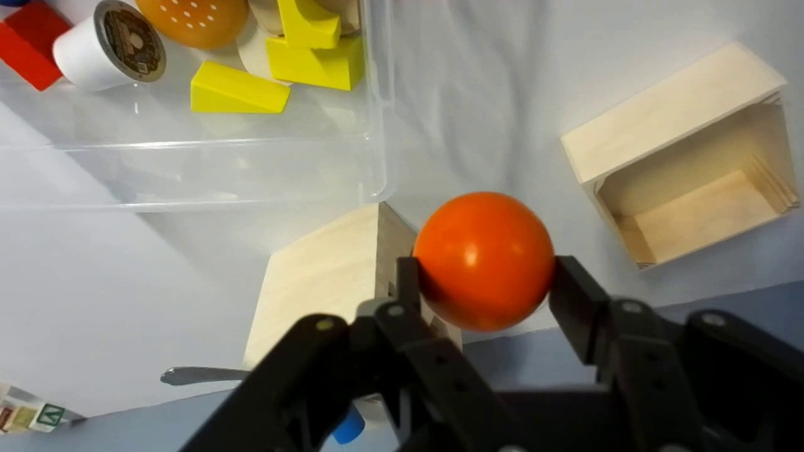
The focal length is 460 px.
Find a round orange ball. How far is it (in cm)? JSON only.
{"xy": [483, 251], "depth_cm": 15.0}
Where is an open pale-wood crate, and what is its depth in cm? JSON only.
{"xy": [691, 166], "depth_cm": 39.5}
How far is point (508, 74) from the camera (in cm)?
33.8
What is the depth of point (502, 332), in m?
0.588
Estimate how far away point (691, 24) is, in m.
0.312
